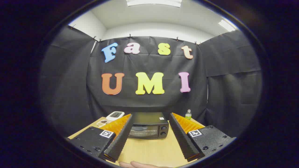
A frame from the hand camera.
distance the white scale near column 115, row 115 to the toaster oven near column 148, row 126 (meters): 0.367
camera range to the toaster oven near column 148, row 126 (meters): 0.421
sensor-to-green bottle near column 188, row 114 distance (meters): 0.577
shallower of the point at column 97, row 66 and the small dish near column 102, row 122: small dish near column 102, row 122
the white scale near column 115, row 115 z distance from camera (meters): 0.590
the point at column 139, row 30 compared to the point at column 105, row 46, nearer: point at column 105, row 46
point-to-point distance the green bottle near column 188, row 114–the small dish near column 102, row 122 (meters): 0.892
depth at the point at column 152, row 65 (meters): 0.965
